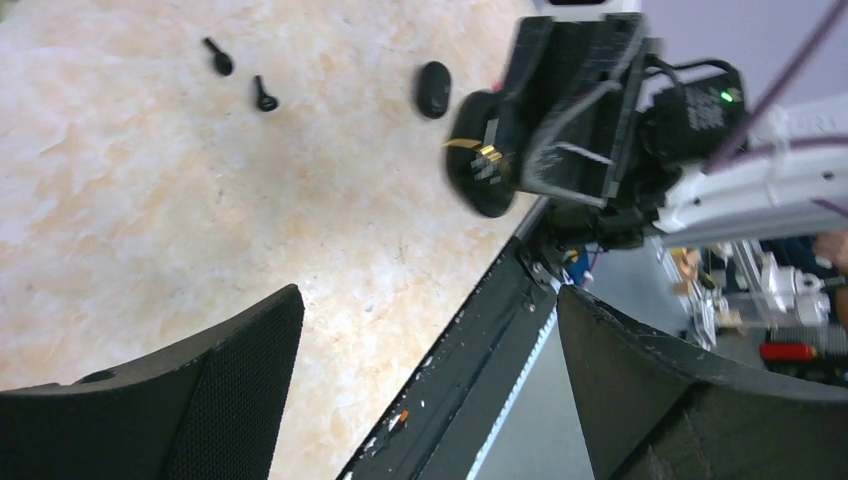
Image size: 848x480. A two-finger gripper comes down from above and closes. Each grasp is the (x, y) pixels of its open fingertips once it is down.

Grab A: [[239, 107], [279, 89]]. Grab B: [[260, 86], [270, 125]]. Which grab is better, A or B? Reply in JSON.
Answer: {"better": "A", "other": "finger_hits_object"}

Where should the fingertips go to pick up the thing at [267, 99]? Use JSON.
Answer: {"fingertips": [[244, 111], [283, 99]]}

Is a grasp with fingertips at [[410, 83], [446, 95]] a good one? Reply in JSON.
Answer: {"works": true}

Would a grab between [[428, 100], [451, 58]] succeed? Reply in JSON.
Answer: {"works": false, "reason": "finger_hits_object"}

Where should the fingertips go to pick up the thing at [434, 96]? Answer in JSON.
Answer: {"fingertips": [[414, 60], [446, 123]]}

